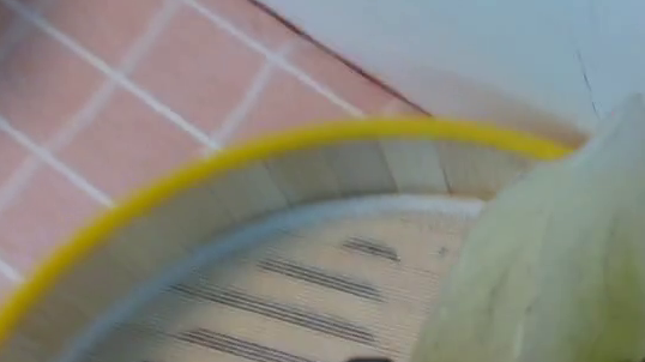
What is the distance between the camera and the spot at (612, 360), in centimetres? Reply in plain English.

From where the picture was taken, the spot at (612, 360) is about 11.7 cm away.

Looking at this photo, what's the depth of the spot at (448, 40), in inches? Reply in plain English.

The spot at (448, 40) is at a depth of 13.6 in.

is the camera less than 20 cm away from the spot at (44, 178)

no

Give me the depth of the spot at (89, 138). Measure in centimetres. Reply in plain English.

The distance between the lens and the spot at (89, 138) is 42.9 cm.

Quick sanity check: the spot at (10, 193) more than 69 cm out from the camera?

no

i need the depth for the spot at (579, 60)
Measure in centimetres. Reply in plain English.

Along the camera's viewing axis, the spot at (579, 60) is 29.9 cm out.

